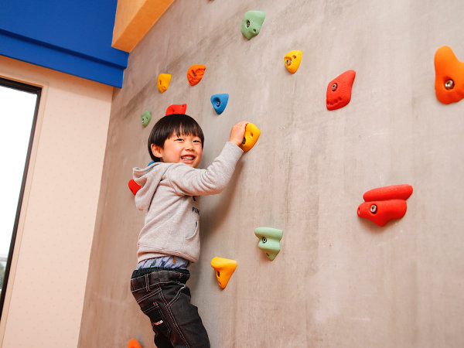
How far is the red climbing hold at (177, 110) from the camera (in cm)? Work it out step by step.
Endpoints: (166, 110), (186, 108)
True span ≈ 10.1 cm
Span in the image = √((186 − 166)² + (110 − 108)²) = 20 px
Focal length ≈ 420 px
Depth = focal length × true span ÷ span in the image = 420 × 10.1 ÷ 20 = 212.1 cm
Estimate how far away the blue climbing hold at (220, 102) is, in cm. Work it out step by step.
Endpoints: (219, 93), (219, 114)
True span ≈ 8.7 cm
Span in the image = 114 − 93 = 21 px
Depth = focal length × true span ÷ span in the image = 420 × 8.7 ÷ 21 = 174.0 cm
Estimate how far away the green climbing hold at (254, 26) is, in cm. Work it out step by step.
Endpoints: (258, 10), (247, 39)
True span ≈ 12.1 cm
Span in the image = √((258 − 247)² + (39 − 10)²) = 31 px
Depth = focal length × true span ÷ span in the image = 420 × 12.1 ÷ 31 = 163.9 cm
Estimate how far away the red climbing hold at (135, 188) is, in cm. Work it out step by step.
Endpoints: (128, 181), (138, 190)
True span ≈ 7.7 cm
Span in the image = √((138 − 128)² + (190 − 181)²) = 13 px
Depth = focal length × true span ÷ span in the image = 420 × 7.7 ÷ 13 = 248.8 cm
